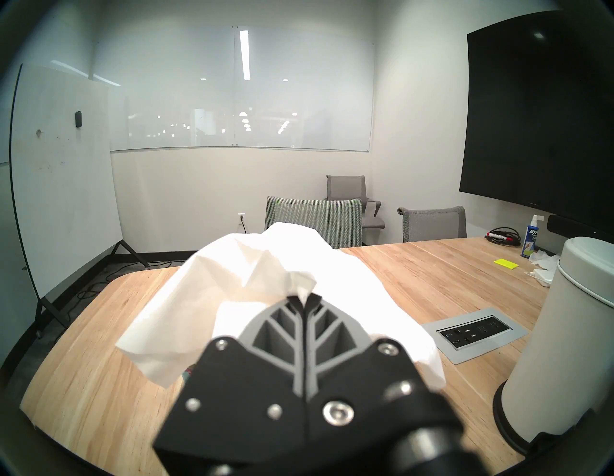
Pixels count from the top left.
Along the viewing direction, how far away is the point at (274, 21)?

1.98 m.

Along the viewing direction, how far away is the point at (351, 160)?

2.55 m.

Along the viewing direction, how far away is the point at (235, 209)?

2.42 m.

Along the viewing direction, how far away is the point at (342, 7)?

2.05 m.

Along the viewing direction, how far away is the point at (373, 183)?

2.53 m.

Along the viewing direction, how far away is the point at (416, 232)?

1.09 m.

